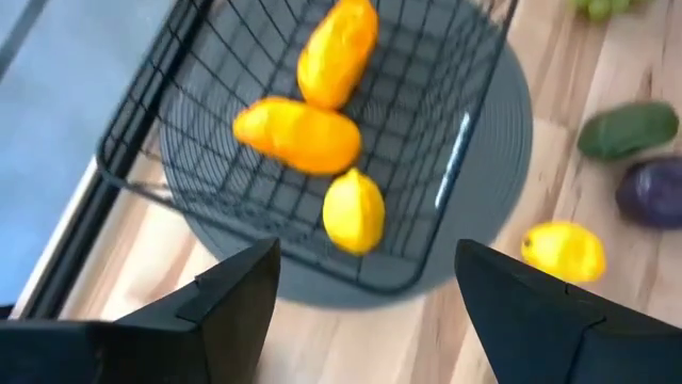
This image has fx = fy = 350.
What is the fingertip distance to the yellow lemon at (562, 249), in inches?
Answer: 9 inches
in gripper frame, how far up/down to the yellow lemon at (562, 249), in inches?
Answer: 3 inches down
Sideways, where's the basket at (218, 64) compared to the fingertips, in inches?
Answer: 6 inches left
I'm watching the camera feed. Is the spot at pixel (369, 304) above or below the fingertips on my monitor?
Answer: below
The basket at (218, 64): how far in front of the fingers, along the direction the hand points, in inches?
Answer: 11 inches
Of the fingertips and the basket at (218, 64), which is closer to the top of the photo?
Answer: the basket at (218, 64)
